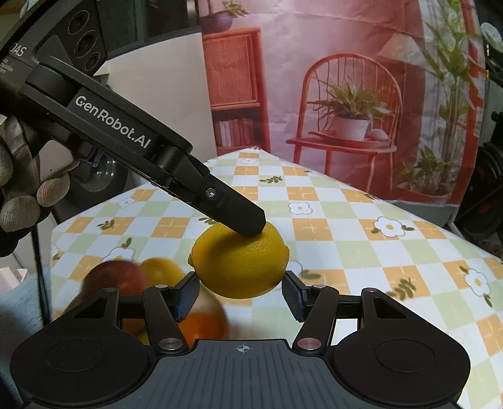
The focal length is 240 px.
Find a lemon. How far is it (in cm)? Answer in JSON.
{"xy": [234, 266], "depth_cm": 11.8}
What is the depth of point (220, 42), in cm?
64.5
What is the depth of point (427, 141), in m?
0.706
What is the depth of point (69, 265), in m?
0.300
